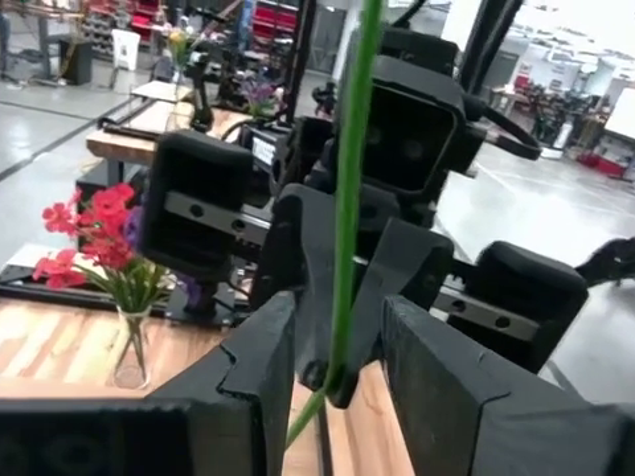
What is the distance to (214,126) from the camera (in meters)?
1.991

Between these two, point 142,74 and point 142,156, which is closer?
point 142,156

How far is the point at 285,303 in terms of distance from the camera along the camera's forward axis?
0.318 feet

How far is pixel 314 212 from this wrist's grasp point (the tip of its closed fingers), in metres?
0.063

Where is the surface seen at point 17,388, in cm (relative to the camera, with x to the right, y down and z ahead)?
(-31.8, 16.0, 44.1)

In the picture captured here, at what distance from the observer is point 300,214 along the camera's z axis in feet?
0.540

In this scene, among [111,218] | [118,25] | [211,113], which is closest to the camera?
[111,218]

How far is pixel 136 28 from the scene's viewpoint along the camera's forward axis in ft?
16.527

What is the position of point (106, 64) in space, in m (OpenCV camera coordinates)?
(-2.694, -2.223, 5.381)

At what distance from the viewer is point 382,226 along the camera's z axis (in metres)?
0.185

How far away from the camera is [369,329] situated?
0.438ft

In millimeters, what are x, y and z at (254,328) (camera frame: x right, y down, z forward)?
(-12, 17, 82)

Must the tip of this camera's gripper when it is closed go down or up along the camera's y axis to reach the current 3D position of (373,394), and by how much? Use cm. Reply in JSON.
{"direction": "down", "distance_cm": 26.0}

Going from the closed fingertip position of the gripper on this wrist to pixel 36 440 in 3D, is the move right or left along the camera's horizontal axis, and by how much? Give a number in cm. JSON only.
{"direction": "left", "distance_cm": 3.0}

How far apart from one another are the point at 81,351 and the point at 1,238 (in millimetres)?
2096

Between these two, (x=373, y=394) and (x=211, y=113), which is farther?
(x=211, y=113)

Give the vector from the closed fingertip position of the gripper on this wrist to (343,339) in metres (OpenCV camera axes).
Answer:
(0.000, 0.008, 0.008)

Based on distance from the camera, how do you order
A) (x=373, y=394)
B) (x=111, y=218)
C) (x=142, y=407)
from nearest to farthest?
(x=142, y=407) → (x=111, y=218) → (x=373, y=394)

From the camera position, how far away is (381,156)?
7.69 inches

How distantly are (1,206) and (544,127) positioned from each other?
5757 millimetres

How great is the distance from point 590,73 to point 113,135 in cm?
550.2

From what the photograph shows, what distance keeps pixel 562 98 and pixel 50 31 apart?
624.5 centimetres

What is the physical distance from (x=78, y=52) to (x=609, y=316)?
6.086 metres

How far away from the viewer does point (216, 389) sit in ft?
0.198

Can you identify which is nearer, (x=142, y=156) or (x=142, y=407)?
(x=142, y=407)

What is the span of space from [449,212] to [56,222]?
3.895 meters

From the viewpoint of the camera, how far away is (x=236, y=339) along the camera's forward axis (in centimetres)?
7.7
